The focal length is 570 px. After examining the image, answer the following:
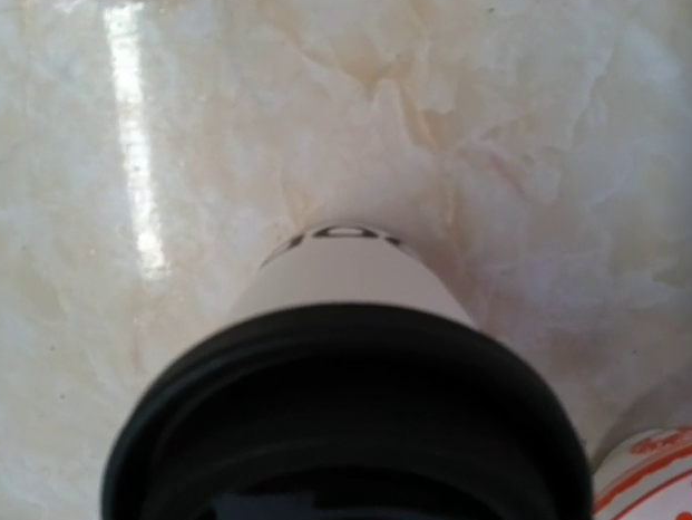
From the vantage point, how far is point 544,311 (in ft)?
0.650

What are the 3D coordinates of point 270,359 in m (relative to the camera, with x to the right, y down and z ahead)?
(-0.011, 0.015, 0.085)

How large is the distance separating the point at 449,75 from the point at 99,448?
0.667 feet

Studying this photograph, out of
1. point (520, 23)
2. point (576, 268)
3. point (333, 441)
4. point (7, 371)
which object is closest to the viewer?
point (333, 441)

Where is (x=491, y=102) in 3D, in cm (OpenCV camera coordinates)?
(4.7, -5.0, 17.5)

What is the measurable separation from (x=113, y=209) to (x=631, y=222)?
0.596 ft

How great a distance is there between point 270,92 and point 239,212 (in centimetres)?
4.2

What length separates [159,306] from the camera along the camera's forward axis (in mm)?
203

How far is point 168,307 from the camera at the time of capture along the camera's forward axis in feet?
0.665

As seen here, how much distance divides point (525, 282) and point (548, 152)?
0.046 m

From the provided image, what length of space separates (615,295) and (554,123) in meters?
0.067

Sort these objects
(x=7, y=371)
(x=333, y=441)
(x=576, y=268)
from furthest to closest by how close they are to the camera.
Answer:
(x=7, y=371) > (x=576, y=268) > (x=333, y=441)

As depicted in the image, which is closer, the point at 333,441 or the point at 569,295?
the point at 333,441

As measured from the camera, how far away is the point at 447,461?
7.9 cm

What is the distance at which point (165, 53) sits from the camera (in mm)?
173

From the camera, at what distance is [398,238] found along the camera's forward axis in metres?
0.190

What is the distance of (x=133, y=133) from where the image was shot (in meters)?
0.182

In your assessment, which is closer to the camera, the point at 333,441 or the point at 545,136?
the point at 333,441

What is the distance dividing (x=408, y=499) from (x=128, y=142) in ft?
0.497

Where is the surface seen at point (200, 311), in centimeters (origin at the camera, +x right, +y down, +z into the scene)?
(-5.3, 1.9, 20.3)

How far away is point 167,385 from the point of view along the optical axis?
8.8cm

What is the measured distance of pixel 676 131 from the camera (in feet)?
0.575

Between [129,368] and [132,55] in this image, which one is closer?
[132,55]
